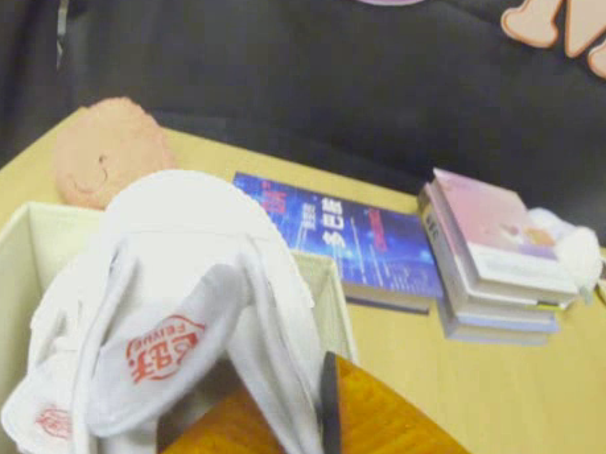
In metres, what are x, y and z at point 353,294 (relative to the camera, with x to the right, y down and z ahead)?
(0.054, 0.085, 0.465)

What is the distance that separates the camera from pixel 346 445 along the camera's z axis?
9.6 cm

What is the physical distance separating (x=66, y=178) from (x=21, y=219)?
21.6cm

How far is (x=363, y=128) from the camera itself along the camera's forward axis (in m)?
0.756

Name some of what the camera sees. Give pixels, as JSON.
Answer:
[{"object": "white shoe", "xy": [177, 300]}]

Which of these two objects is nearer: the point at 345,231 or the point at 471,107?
the point at 345,231

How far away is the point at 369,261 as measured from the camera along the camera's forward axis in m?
0.479

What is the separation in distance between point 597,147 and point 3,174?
1.050 metres

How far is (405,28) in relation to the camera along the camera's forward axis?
0.629 m

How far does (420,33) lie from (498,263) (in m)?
0.455

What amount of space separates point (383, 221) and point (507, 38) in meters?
0.442

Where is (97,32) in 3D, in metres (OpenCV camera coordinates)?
(-0.377, -0.392, 0.642)

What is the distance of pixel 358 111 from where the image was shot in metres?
0.736

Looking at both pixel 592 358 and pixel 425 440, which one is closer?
pixel 425 440

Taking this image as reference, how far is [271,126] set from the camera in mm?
763

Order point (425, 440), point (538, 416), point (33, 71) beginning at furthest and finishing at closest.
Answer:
point (33, 71) > point (538, 416) > point (425, 440)

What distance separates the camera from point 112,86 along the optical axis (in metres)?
0.714

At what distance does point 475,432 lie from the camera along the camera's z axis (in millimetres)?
359
